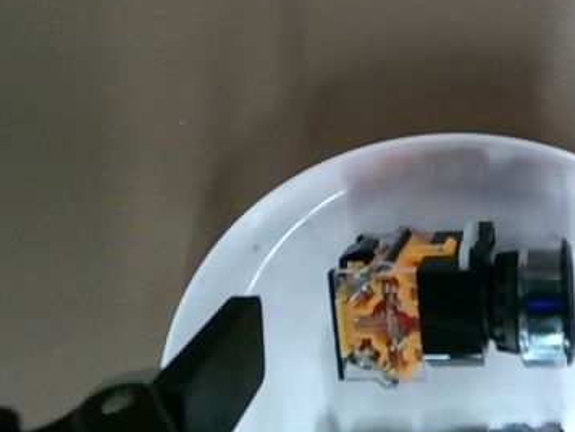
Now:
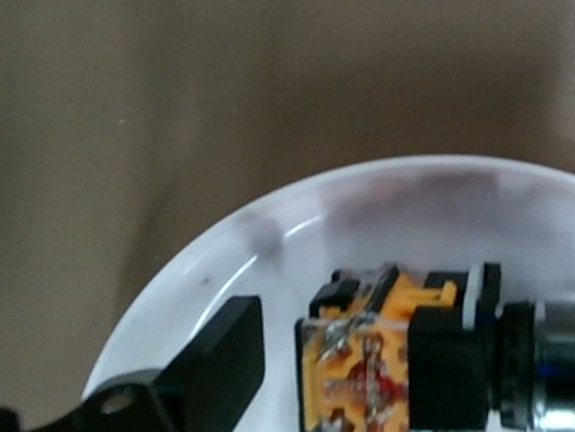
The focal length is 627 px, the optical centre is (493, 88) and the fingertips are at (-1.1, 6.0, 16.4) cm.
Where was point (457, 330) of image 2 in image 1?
[455, 272]
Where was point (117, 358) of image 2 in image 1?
[190, 310]
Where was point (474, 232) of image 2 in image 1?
[470, 196]
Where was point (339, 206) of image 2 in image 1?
[359, 181]
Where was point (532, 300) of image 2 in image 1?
[517, 249]
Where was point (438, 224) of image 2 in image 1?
[441, 191]
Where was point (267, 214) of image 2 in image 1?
[300, 190]
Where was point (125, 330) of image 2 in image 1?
[195, 288]
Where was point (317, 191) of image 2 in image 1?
[339, 169]
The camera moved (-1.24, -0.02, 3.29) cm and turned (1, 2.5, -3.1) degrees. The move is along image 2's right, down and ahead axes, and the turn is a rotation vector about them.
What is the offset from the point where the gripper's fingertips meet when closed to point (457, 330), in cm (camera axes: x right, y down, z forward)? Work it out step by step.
In image 1: (455, 272)
Lens distortion: small
Without the rotation = (455, 272) rotated by (-1, -2.5, 3.1) degrees = (417, 282)
Shift in y = 282 - 330 = -48 px
Pixels from centre = 282 - 88 = 194 px
Depth = (focal length × move down - pixels from centre × move ahead) / shift = (627 × (-0.02) - 194 × 3.29) / (-48) = (-12.54 - 638.26) / (-48) = -650.8 / (-48) = 13.6 cm
Right of the camera = (x - centre x) × depth / focal length = (457 - 493) × 13.6 / 627 = -0.8 cm
Down from the camera = (y - centre y) × depth / focal length = (330 - 88) × 13.6 / 627 = 5.2 cm
Offset = (right, down, depth) - fingertips = (-0.8, 5.2, 13.6) - (-1.1, 6.0, 16.4) = (0.3, -0.8, -2.8) cm
Between the fingers? maybe
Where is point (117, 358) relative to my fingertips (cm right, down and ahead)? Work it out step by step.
In image 1: (190, 310)
Lens distortion: small
Without the rotation = (190, 310) rotated by (-1, -2.5, 3.1) degrees = (141, 310)
Shift in y = 310 - 358 = -48 px
Pixels from centre = 310 - 88 = 222 px
Depth = (focal length × move down - pixels from centre × move ahead) / shift = (627 × (-0.02) - 222 × 3.29) / (-48) = (-12.54 - 730.38) / (-48) = -742.92 / (-48) = 15.5 cm
Right of the camera ≈ -9.4 cm
Down from the camera ≈ 6.8 cm
Offset = (right, down, depth) - fingertips = (-9.4, 6.8, 15.5) - (-1.1, 6.0, 16.4) = (-8.3, 0.8, -0.9) cm
Between the fingers? no
